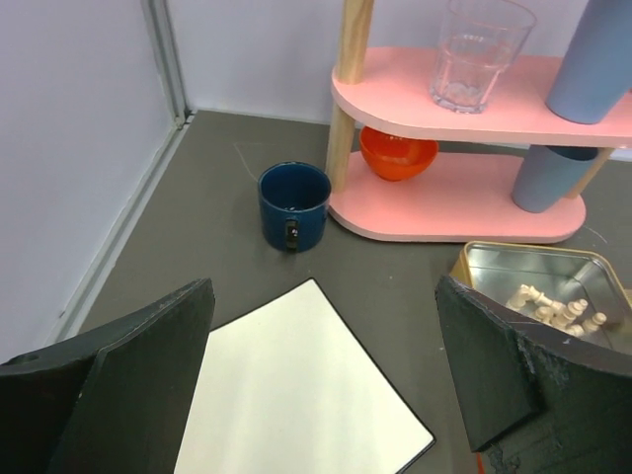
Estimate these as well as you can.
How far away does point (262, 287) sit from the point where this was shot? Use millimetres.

~470 mm.

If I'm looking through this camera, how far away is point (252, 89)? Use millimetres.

~698 mm.

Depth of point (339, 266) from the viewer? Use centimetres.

~50.0 cm.

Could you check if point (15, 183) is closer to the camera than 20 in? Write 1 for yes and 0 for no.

1

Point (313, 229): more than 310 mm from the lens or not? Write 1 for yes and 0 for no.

1

